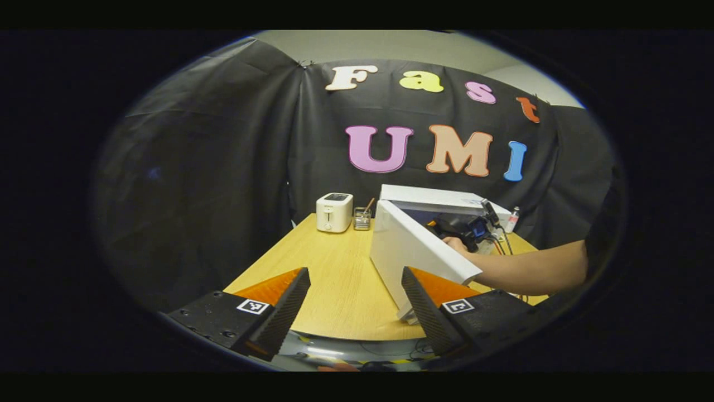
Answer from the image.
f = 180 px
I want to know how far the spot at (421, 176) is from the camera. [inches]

31.4 inches

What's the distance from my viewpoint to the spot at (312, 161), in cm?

85.1 centimetres

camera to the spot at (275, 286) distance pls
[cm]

10.6 centimetres

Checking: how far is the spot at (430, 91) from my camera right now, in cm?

64.9 centimetres

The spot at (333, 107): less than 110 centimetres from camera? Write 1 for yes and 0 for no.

1

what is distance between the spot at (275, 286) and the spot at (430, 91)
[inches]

38.3 inches

